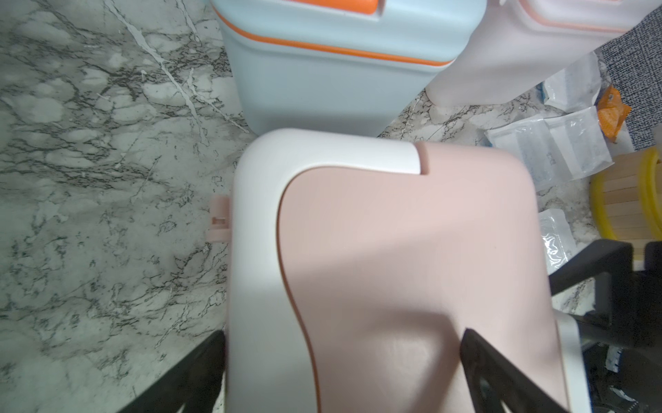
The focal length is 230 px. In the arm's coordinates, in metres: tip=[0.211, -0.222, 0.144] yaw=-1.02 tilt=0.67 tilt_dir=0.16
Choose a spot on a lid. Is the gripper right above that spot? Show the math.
Lid: pixel (412, 250)
Going straight down, the gripper lands at: (338, 340)
Offset right in the picture ~ 0.026 m
Offset up in the picture ~ 0.035 m
Picture right, in the arm's axes = (cos(yaw), sin(yaw)) = (cos(-1.02), sin(-1.02)) = (0.523, -0.852)
Picture up, in the arm's axes = (-sin(yaw), cos(yaw)) = (0.852, 0.523)
Move = offset right * picture right + offset up * picture up = 0.026 * (0.523, -0.852) + 0.035 * (0.852, 0.523) = (0.043, -0.004) m
Target = tip + move = (0.211, -0.222) + (0.043, -0.004) = (0.254, -0.226) m
Length of the move = sqrt(0.043**2 + (-0.004)**2) = 0.043 m
Lined up (within 0.02 m)? 0.043 >= 0.02, so no
